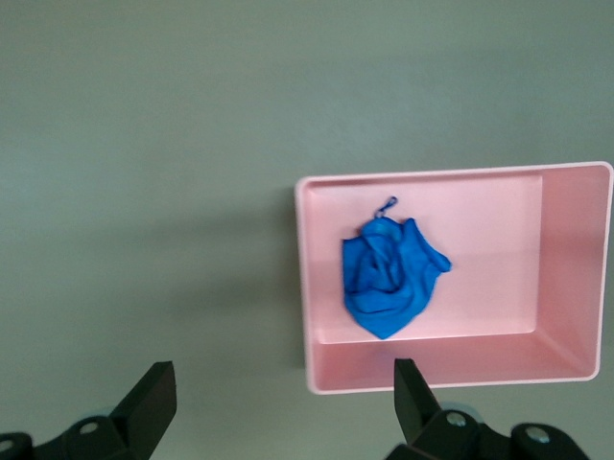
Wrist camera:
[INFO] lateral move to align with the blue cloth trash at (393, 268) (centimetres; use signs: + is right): 11.7
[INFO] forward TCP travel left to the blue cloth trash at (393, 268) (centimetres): 29.1
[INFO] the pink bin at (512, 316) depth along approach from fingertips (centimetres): 32.2
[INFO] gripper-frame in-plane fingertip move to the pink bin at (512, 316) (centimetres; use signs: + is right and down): (28.8, 9.4)
